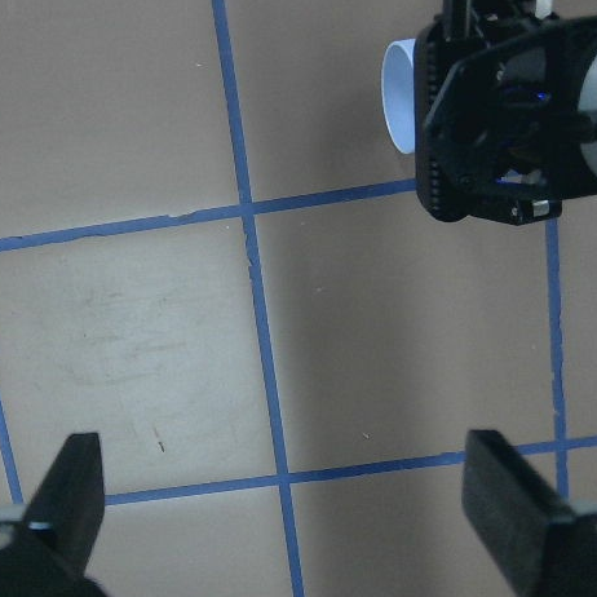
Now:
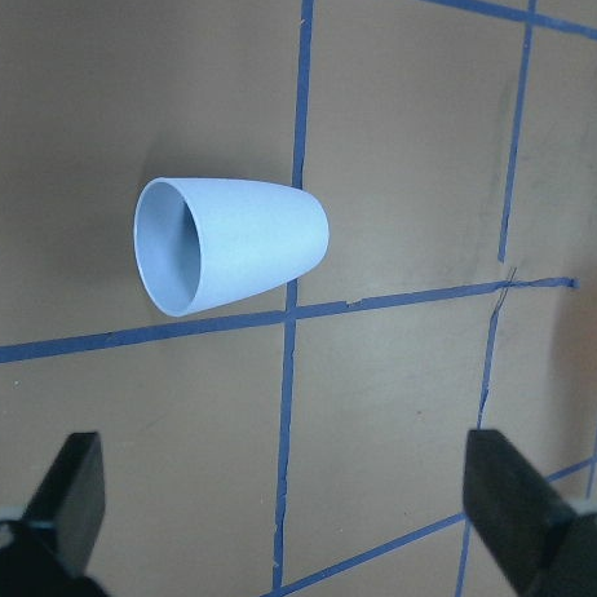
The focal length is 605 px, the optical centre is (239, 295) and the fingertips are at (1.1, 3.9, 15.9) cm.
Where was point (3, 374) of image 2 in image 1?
[293, 216]
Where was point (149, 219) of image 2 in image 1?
[394, 86]
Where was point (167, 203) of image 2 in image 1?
[403, 70]
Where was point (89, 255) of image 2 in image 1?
[350, 123]
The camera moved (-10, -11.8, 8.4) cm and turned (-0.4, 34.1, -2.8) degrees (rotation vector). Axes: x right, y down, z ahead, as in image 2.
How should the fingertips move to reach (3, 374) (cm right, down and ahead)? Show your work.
Same point in image 1: (293, 216)
Lens distortion: small
With the camera's turn undone = (293, 216) rotated by (0.4, -34.1, 2.8) degrees = (-91, 194)
Shift in y = 194 - 374 = -180 px
Pixels from centre = 194 - 295 = -101 px
Depth = (focal length * move down - pixels from centre * move ahead) / shift = (605 * (-11.8) - (-101) * 8.4) / (-180) = (-7139 - (-848.4)) / (-180) = -6290.6 / (-180) = 34.9 cm
Right of the camera = (x - centre x) * depth / focal length = (3 - 239) * 34.9 / 605 = -13.6 cm
Down from the camera = (y - centre y) * depth / focal length = (374 - 295) * 34.9 / 605 = 4.6 cm
Offset = (right, down, depth) - fingertips = (-13.6, 4.6, 34.9) - (1.1, 3.9, 15.9) = (-14.7, 0.7, 19.0) cm
Would closing now pinch that exact spot? no
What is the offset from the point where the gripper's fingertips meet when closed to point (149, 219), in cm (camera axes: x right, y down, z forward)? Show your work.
Same point in image 1: (394, 86)
Lens distortion: small
With the camera's turn undone = (394, 86) rotated by (0.4, -34.1, 2.8) degrees = (33, 75)
Shift in y = 75 - 219 = -144 px
Pixels from centre = 75 - 295 = -220 px
Depth = (focal length * move down - pixels from centre * move ahead) / shift = (605 * (-11.8) - (-220) * 8.4) / (-144) = (-7139 - (-1848)) / (-144) = -5291 / (-144) = 36.7 cm
Right of the camera = (x - centre x) * depth / focal length = (149 - 239) * 36.7 / 605 = -5.5 cm
Down from the camera = (y - centre y) * depth / focal length = (219 - 295) * 36.7 / 605 = -4.6 cm
Offset = (right, down, depth) - fingertips = (-5.5, -4.6, 36.7) - (1.1, 3.9, 15.9) = (-6.6, -8.5, 20.8) cm
Would closing now pinch that exact spot? no
